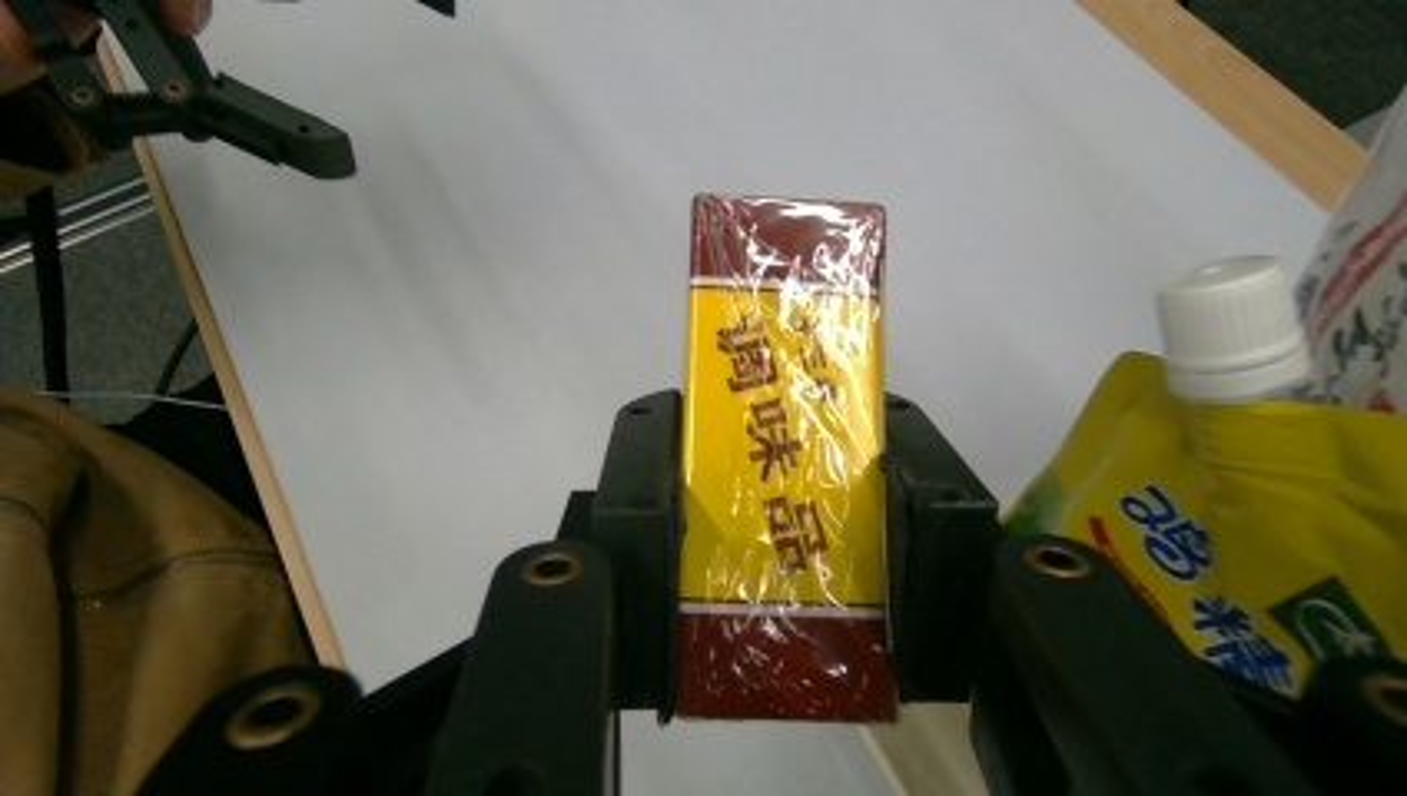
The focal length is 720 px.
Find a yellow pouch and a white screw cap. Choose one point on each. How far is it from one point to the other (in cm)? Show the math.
Yellow pouch: pixel (1239, 502), depth ≈ 13.4 cm
White screw cap: pixel (1229, 320), depth ≈ 12.1 cm
Gap across the image ≈ 3.5 cm
Depth gap = 13.4 − 12.1 = 1.3 cm
Distance = √(gap across the image² + depth gap²) = √(3.5² + 1.3²) = 3.7 cm
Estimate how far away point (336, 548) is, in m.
0.312
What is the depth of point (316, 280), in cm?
36.5
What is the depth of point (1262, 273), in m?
0.119
